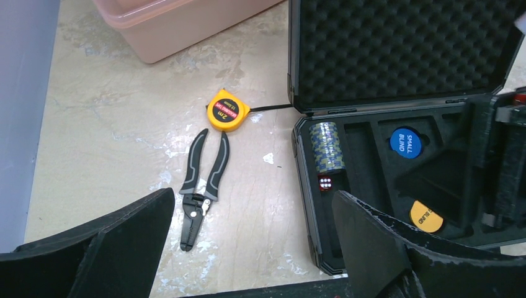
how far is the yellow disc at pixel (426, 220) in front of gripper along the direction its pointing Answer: Estimated 9.5cm.
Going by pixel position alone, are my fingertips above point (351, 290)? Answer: Yes.
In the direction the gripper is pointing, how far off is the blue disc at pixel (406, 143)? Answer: Roughly 19.5cm.
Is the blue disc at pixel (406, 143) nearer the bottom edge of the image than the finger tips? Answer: No.
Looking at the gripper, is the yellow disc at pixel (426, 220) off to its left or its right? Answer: Pretty sure it's right.
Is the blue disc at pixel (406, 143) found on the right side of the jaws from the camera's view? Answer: yes
